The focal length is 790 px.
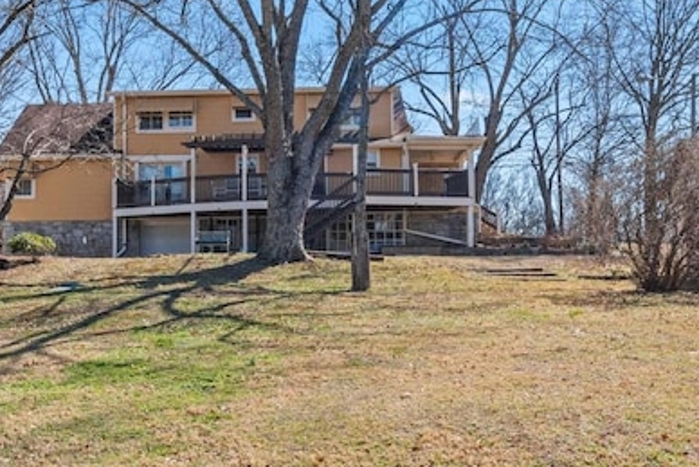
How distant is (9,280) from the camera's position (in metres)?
14.7

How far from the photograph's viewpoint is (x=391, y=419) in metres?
5.81

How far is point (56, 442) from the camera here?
552cm

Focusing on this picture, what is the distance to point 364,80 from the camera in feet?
44.6

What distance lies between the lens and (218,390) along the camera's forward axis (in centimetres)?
685

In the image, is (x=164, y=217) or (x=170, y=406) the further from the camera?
(x=164, y=217)

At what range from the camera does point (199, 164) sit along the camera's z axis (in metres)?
27.8

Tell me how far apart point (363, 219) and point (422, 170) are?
1273cm

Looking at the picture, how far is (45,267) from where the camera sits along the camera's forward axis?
16.5 m

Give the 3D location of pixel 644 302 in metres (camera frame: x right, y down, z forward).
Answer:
(4.45, 1.04, 12.34)

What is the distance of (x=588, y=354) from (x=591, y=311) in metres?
3.39

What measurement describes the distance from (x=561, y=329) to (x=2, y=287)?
380 inches

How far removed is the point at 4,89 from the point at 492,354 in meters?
15.6

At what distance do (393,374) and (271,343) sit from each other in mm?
2038

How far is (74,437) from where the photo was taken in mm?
5629

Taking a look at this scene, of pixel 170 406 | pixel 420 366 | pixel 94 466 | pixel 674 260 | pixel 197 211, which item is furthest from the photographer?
pixel 197 211

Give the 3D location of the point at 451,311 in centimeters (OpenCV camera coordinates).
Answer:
(141, 109, 1117)

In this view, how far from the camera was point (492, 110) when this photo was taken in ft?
116

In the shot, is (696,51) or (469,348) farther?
(696,51)

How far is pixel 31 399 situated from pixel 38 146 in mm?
8281

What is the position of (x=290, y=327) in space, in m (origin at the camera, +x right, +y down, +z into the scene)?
(-0.74, 1.17, 9.84)

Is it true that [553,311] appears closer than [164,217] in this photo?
Yes

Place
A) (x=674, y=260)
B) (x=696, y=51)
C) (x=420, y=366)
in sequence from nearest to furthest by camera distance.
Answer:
(x=420, y=366) < (x=674, y=260) < (x=696, y=51)
